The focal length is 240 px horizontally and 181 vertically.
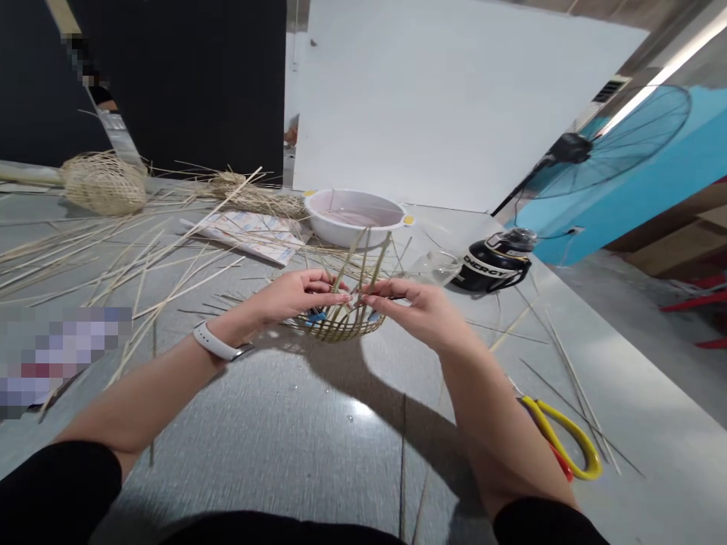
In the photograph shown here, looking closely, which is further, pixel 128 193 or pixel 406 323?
pixel 128 193

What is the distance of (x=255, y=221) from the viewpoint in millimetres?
624

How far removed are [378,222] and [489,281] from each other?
1.173ft

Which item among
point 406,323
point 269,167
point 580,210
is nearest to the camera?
point 406,323

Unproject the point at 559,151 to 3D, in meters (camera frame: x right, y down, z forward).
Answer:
(1.185, -0.997, 1.713)

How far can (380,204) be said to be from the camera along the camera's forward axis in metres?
0.684

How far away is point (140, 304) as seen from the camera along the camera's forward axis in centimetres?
34.7

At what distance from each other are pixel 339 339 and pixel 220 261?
1.164 ft

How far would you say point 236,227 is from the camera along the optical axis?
0.581 metres

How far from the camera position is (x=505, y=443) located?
0.256 metres

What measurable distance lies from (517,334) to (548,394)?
0.443 feet

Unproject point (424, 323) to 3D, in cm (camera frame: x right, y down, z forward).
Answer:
(5.6, 6.5, 24.5)

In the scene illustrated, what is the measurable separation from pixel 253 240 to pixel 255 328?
0.407m

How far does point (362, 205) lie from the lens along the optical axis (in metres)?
0.709

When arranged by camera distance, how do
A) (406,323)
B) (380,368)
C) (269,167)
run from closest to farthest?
(406,323) < (380,368) < (269,167)

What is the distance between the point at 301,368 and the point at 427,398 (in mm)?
191

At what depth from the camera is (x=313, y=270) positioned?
0.295 m

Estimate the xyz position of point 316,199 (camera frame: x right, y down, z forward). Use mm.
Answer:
(-141, -287, 682)

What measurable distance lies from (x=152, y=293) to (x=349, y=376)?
39.3cm

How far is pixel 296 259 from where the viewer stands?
1.755 feet

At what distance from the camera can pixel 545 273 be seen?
30.90 inches

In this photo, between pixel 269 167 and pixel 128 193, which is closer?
pixel 128 193
